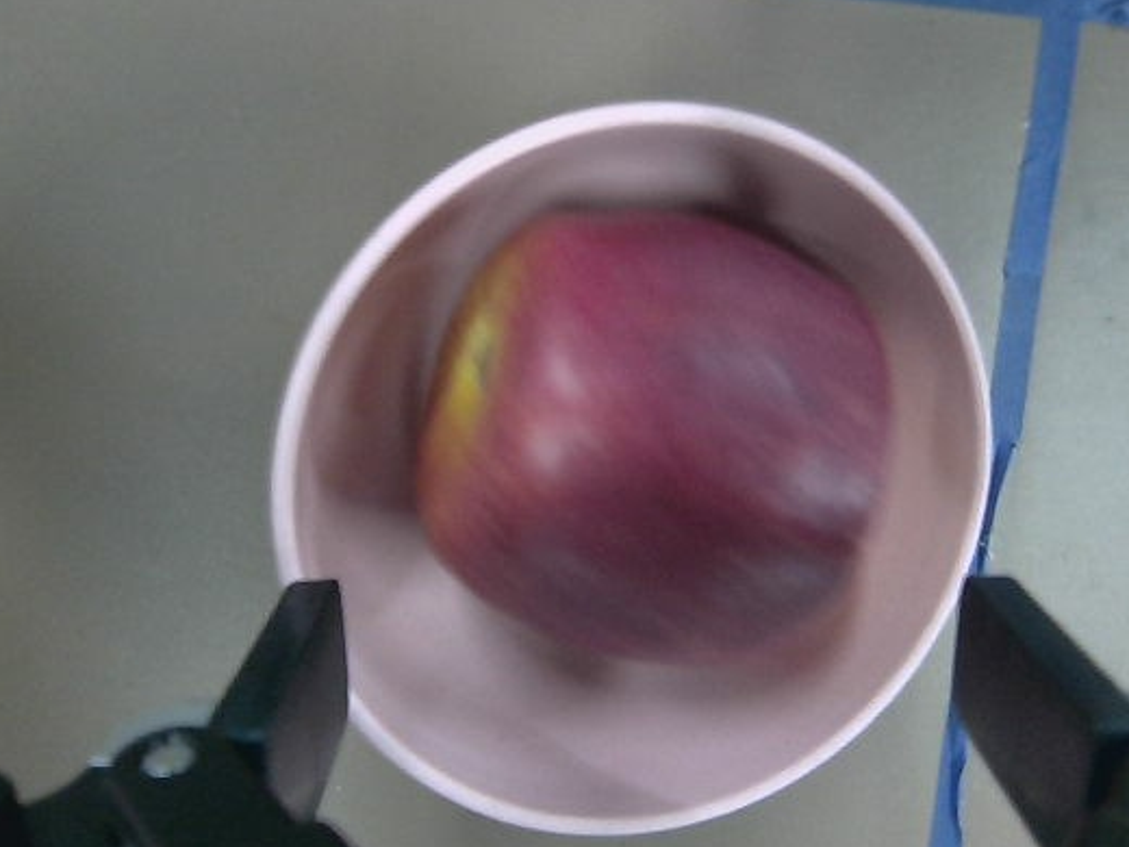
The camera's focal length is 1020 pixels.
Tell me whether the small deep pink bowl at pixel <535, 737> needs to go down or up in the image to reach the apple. Up.
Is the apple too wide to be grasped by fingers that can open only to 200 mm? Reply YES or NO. NO.
